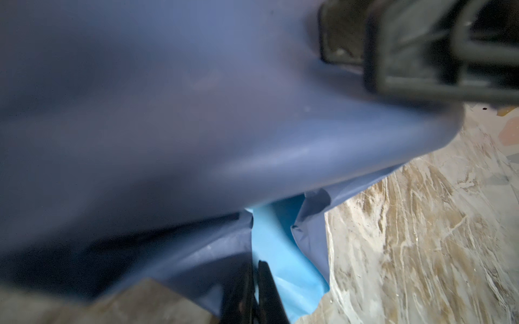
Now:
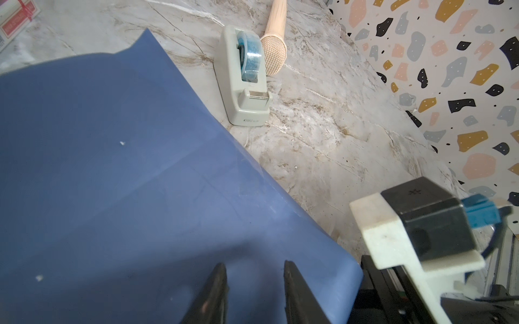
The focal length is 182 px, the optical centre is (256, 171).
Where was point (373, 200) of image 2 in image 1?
moved
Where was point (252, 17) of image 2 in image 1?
out of view
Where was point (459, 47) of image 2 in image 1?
out of view
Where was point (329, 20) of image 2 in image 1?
out of view
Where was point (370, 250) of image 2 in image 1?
moved
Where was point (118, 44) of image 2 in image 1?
out of view
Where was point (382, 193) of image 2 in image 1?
moved
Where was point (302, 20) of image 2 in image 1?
out of view
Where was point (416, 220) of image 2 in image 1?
moved
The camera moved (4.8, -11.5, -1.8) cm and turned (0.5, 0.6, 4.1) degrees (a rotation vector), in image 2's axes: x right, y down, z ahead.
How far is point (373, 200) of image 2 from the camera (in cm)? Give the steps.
Same point in image 1: it moved, so can't triangulate
Estimated depth: about 11.0 cm
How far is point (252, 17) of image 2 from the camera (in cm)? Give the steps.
Same point in image 1: out of view, so can't triangulate
Estimated depth: about 35.2 cm
